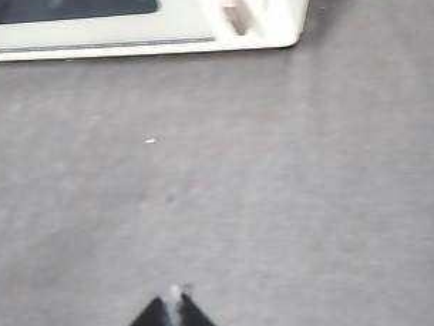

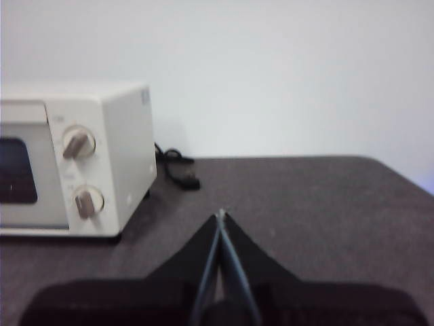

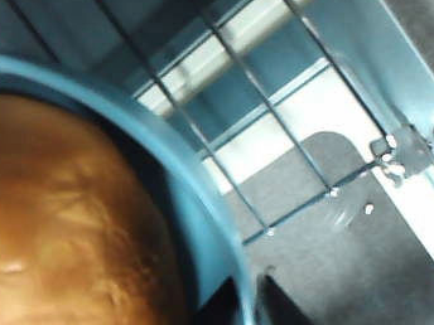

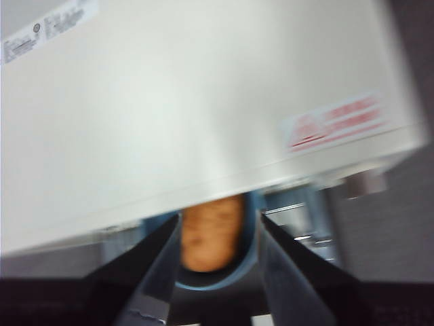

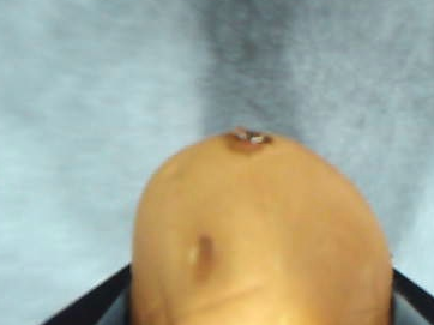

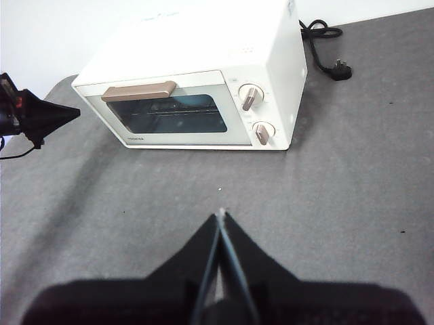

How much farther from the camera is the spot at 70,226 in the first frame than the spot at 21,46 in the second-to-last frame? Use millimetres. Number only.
351

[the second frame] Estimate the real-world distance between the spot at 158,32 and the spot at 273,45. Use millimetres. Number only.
259

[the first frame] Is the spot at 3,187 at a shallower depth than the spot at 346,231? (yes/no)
no

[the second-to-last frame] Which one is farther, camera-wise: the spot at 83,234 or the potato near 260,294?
spot at 83,234

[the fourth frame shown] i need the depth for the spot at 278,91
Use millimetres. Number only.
190

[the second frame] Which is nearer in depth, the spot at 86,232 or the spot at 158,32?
spot at 86,232

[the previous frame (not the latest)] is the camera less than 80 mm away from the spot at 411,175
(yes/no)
no

